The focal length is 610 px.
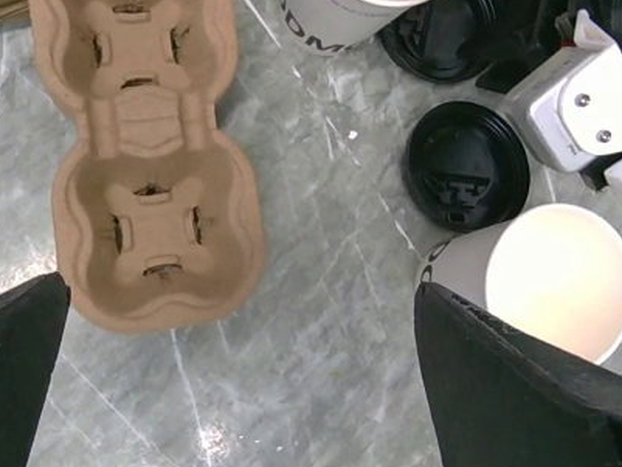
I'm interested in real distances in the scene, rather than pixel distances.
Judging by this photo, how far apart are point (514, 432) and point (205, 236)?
0.890 ft

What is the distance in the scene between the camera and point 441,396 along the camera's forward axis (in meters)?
0.129

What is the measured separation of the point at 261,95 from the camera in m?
0.397

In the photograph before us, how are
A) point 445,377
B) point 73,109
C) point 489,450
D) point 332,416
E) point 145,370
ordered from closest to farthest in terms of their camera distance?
point 489,450
point 445,377
point 73,109
point 145,370
point 332,416

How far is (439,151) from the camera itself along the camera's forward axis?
1.386 ft

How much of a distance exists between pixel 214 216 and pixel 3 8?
17.6 centimetres

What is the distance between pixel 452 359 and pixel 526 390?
33 millimetres

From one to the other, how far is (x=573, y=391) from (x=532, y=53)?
291 millimetres

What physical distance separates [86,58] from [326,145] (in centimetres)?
16.2

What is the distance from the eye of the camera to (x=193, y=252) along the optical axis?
34.8cm

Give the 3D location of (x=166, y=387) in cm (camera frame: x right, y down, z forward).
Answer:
(-8.8, 9.4, 36.6)

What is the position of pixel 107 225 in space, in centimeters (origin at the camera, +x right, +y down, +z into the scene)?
(-11.1, -0.4, 32.4)

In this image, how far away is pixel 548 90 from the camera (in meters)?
0.270

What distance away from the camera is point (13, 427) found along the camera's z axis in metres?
0.117

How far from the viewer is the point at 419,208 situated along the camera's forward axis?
0.422 meters

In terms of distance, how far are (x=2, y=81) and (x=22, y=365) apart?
0.290m

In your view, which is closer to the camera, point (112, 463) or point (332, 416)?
point (112, 463)

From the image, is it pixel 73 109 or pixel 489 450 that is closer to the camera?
pixel 489 450

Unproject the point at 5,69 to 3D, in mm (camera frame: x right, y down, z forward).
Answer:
(-186, -100, 352)

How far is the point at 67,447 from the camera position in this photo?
34.7 centimetres

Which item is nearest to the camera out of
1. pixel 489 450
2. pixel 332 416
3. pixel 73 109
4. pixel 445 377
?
pixel 489 450

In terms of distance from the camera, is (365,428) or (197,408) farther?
(365,428)

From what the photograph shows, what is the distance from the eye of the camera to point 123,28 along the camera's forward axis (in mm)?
346
